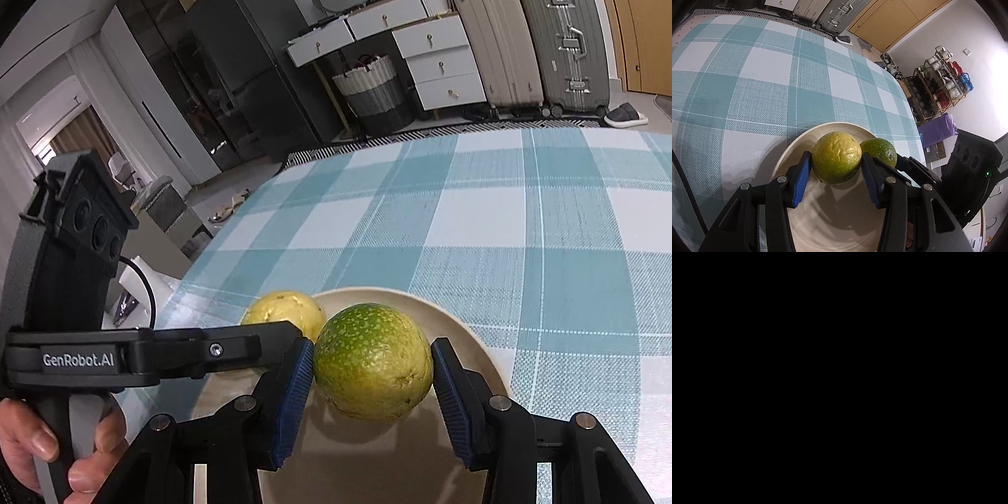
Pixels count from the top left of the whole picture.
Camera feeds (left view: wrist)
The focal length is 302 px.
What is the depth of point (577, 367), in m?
0.122
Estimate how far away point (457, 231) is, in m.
0.221
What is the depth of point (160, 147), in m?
2.460
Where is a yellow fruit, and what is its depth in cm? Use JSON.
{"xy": [285, 309], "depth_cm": 14.3}
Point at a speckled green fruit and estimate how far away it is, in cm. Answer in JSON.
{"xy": [372, 362], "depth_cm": 10.0}
